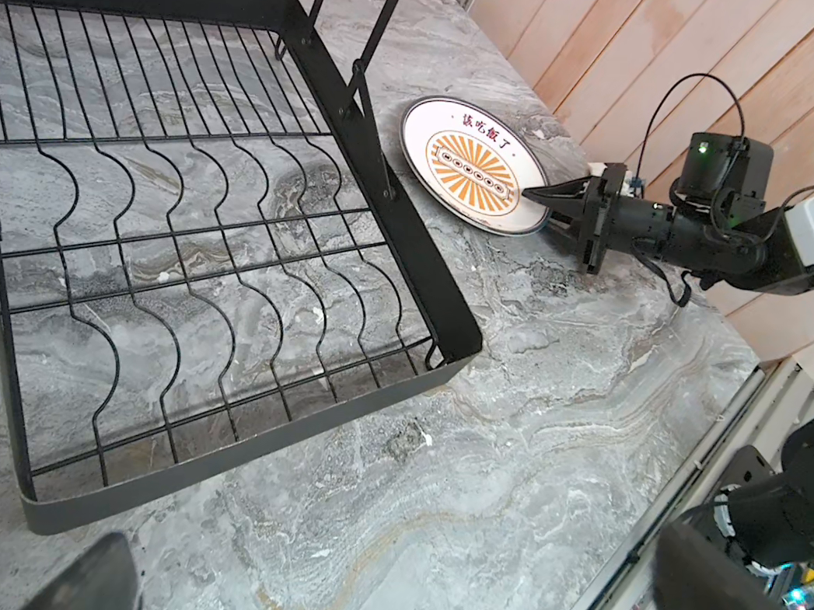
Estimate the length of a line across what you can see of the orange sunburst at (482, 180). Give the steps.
Physical size ≈ 12.5 cm
Edge pixels: (430, 138), (515, 206)
Size in pixels = sqrt((515 - 430)^2 + (206 - 138)^2) = 109 px
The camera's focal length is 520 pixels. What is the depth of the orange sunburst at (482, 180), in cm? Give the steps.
Distance = focal length * physical size / size in pixels = 520 * 12.5 / 109 = 59.6 cm
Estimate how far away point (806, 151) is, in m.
0.642
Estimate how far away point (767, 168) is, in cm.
48.6
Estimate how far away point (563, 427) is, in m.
0.461
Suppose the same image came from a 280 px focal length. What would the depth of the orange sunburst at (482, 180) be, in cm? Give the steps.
Distance = focal length * physical size / size in pixels = 280 * 12.5 / 109 = 32.1 cm
